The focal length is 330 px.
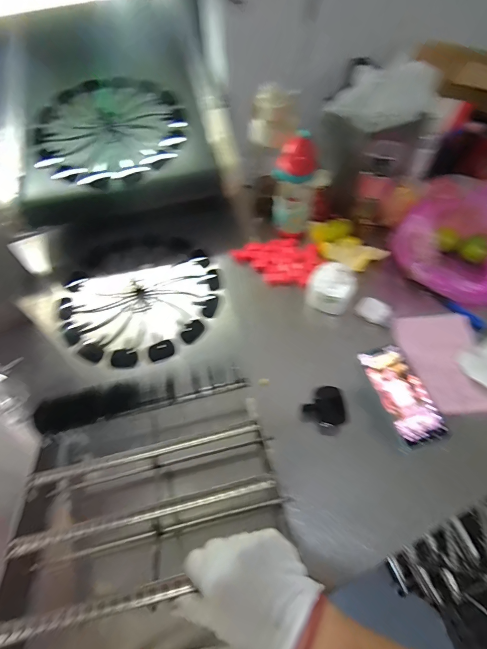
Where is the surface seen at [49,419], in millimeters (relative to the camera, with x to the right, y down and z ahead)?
(-267, 130, 457)

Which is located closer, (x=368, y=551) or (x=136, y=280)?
(x=368, y=551)

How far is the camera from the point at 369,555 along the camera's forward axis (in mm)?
444

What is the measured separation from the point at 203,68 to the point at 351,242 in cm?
56.9

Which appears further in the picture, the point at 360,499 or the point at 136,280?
the point at 136,280

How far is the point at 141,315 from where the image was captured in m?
0.650

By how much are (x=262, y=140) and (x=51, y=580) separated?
768mm

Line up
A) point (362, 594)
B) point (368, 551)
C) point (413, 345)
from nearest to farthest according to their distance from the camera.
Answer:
point (368, 551)
point (413, 345)
point (362, 594)

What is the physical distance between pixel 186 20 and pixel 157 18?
67 millimetres

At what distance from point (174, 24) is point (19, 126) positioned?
0.434 m

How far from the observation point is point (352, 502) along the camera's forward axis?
532mm

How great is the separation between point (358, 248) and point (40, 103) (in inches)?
30.69

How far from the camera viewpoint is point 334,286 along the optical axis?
23.68 inches

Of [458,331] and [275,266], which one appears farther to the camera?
[275,266]

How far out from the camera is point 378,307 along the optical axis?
606 mm

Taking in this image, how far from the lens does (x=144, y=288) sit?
69.3 cm

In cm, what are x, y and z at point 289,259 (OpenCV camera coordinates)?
(9.5, -13.6, 70.1)

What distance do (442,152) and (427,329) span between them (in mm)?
417

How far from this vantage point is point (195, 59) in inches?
31.93

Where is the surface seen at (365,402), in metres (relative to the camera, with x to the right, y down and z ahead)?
(0.237, 0.151, 0.655)

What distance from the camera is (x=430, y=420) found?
1.642 ft

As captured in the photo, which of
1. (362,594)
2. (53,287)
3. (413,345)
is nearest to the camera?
(413,345)

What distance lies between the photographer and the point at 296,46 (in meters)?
0.736
